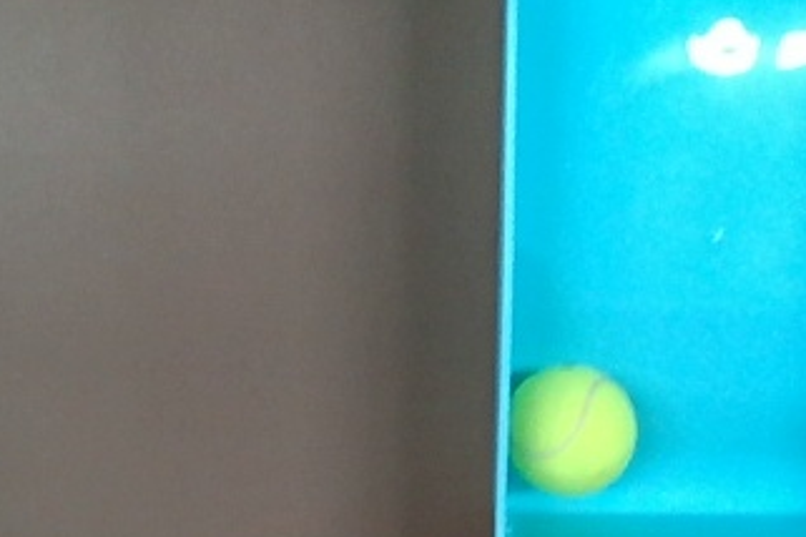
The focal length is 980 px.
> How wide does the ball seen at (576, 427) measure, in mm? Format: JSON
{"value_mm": 63}
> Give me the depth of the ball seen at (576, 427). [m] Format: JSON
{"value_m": 0.469}
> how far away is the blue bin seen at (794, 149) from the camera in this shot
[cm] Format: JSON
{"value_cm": 49.7}
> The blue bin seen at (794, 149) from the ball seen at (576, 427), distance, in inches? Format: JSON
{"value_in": 7.4}
